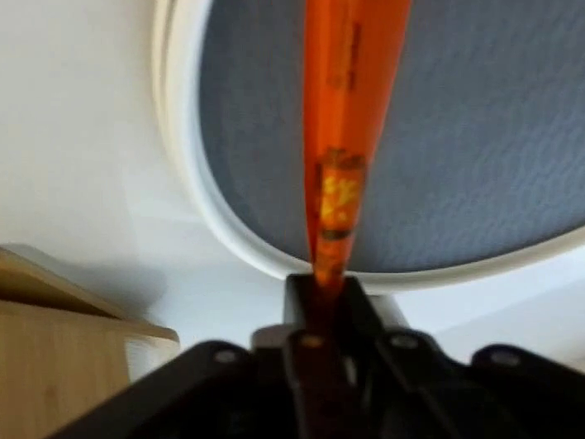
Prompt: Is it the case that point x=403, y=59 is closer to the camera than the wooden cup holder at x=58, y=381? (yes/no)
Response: yes

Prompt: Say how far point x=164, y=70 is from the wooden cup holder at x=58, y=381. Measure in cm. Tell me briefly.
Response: Point x=164, y=70 and the wooden cup holder at x=58, y=381 sit about 22.0 centimeters from each other.

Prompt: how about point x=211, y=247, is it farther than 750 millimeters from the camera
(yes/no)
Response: no

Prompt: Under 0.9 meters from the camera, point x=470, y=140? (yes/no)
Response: yes

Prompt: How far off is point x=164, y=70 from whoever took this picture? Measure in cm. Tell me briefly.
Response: Point x=164, y=70 lies at roughly 26.0 centimeters from the camera.

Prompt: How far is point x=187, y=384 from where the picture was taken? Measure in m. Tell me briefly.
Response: The camera is separated from point x=187, y=384 by 0.107 meters.

